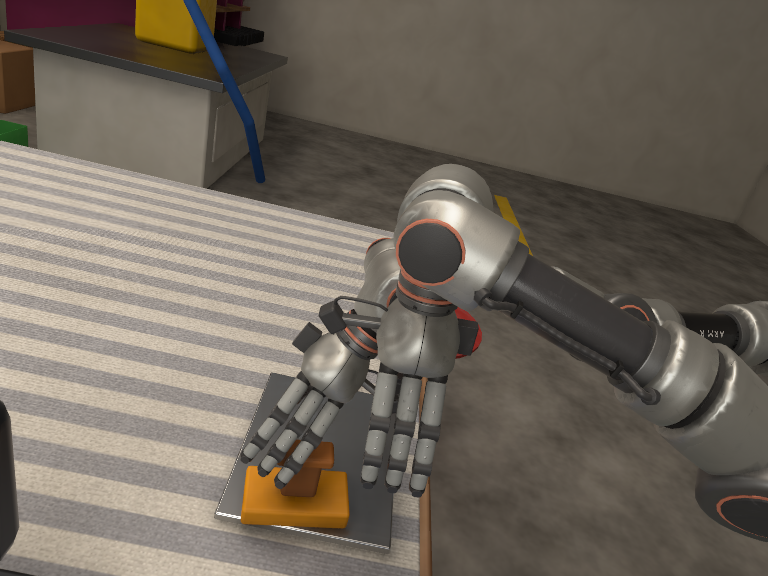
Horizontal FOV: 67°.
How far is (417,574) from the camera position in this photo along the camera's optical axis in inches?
27.53

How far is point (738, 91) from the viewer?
6177 millimetres

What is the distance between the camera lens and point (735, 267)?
204.41 inches

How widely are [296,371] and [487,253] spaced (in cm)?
65.9

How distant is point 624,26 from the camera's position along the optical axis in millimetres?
5961

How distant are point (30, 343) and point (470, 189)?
2.598 ft

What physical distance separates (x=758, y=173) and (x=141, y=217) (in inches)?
281.39

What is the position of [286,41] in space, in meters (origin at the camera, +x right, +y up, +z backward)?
(-1.047, 2.646, -6.198)

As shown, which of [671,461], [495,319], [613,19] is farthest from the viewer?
[613,19]

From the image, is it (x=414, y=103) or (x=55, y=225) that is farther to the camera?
(x=414, y=103)

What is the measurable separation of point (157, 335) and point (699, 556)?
195.1cm

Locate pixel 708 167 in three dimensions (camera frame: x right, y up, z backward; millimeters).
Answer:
(3679, 1366, -6546)

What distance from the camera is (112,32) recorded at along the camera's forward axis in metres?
4.165

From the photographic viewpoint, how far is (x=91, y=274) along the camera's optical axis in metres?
1.128

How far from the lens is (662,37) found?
19.644 feet

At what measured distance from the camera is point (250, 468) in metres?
0.731

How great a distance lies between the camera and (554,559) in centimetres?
182.2

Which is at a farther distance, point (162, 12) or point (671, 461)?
point (162, 12)

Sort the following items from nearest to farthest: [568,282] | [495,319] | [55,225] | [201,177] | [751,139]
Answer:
[568,282] → [55,225] → [495,319] → [201,177] → [751,139]

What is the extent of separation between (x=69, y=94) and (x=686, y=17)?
5.760 meters

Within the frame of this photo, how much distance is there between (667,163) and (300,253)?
6303 millimetres

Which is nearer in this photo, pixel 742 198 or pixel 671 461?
pixel 671 461

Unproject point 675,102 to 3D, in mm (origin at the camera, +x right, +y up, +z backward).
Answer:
(3160, 2011, -6260)
